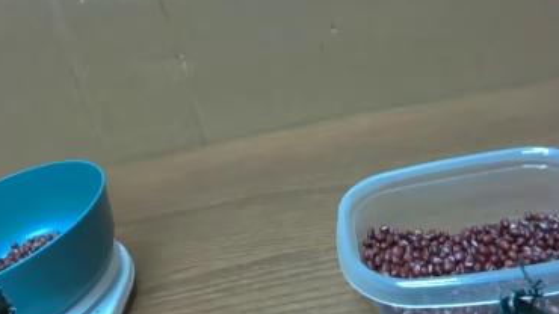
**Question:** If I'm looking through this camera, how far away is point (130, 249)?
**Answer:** Estimated at 0.472 m.

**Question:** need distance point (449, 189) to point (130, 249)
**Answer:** It's about 0.299 m.

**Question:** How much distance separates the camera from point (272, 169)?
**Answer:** Looks like 0.547 m.

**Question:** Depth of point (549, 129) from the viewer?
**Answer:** That's 0.484 m.

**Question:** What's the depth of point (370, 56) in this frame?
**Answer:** Somewhere near 0.590 m.

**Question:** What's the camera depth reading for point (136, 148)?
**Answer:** The camera is 0.667 m from point (136, 148).

